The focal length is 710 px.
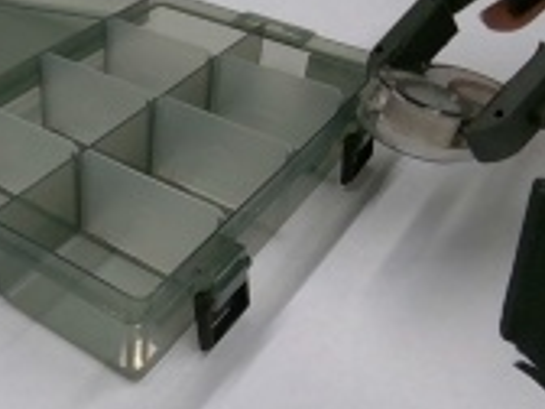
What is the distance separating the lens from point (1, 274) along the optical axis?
0.236 meters

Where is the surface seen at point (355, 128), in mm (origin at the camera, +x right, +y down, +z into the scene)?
(33, -33, 315)

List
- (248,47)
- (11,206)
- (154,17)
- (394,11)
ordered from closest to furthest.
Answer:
(11,206)
(248,47)
(154,17)
(394,11)

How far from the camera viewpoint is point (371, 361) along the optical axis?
0.831ft

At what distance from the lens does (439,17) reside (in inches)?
11.12

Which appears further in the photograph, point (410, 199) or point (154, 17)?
point (154, 17)

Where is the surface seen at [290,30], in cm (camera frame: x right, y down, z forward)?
(0.8, -8.8, 36.5)

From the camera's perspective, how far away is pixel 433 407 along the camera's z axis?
0.243 meters

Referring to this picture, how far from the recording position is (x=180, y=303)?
224 millimetres

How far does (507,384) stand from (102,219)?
152 mm

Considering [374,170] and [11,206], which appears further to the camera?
[374,170]

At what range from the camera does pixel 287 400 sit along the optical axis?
9.20 inches

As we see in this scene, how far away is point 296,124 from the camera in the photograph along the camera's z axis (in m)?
0.322

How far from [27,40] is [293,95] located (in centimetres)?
17.8

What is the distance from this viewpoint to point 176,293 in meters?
0.215

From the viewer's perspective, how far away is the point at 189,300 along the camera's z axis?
232 mm

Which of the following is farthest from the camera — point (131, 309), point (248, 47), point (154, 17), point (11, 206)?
point (154, 17)

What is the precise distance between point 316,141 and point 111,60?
0.416 feet

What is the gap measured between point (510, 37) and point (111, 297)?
36.2 centimetres

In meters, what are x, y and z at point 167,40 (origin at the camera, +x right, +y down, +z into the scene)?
(-0.050, -0.078, 0.332)

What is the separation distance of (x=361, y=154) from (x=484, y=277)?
0.242ft

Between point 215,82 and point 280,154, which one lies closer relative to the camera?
point 280,154

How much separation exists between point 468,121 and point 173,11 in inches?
7.38
